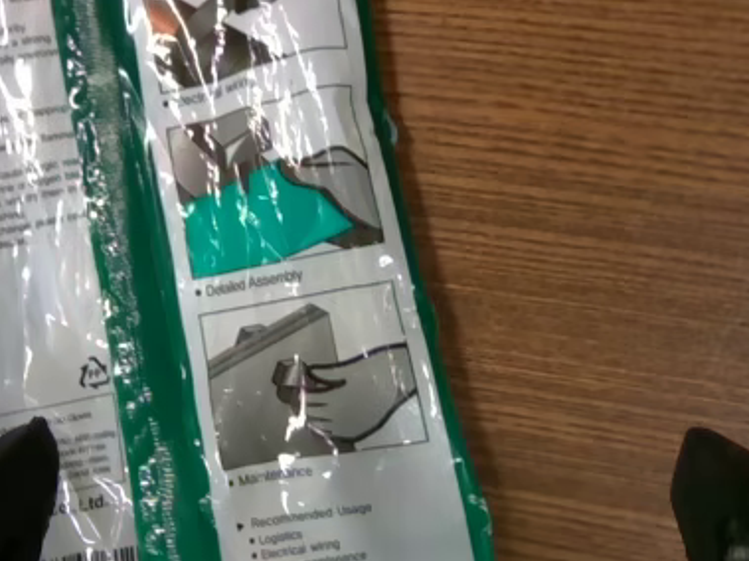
sideways alignment to the package located at 170,303	1.9 inches to the left.
range to the package located at 170,303	6.2 inches.
